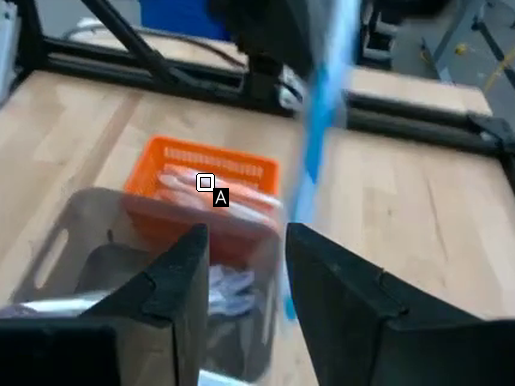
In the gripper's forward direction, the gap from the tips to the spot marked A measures 308mm.
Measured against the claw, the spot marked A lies left.
